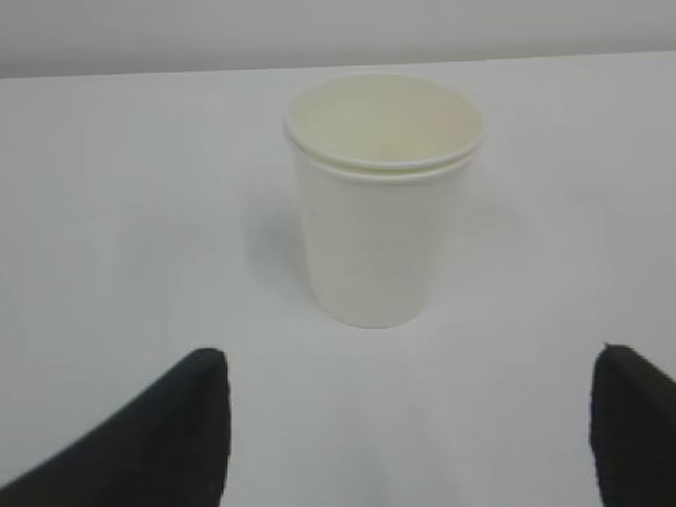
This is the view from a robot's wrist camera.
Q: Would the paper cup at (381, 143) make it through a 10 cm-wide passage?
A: yes
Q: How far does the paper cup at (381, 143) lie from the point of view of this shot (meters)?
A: 0.281 m
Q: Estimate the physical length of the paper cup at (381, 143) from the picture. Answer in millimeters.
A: 101 mm
